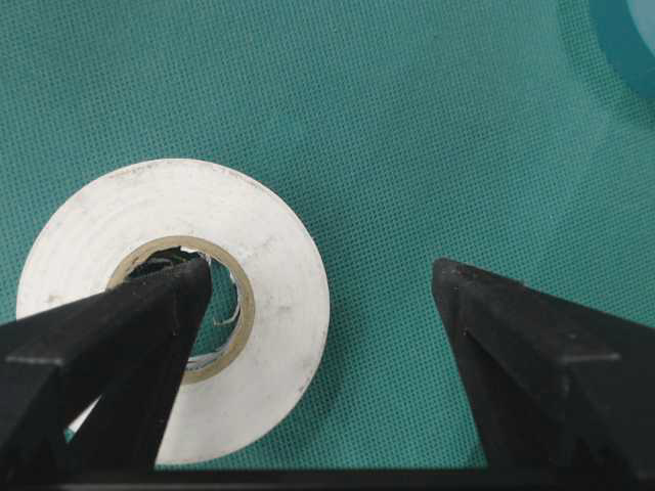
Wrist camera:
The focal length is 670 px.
distance from camera to the spot at pixel (324, 81)?
about 194 mm
Could you estimate how far the spot at pixel (302, 202) is from the camera?
about 192 mm
The spot at pixel (169, 430) and the spot at pixel (569, 113): which of them is farther from the lens?
the spot at pixel (569, 113)
how far away is the spot at pixel (279, 26) from the camera in this shot
about 191 mm
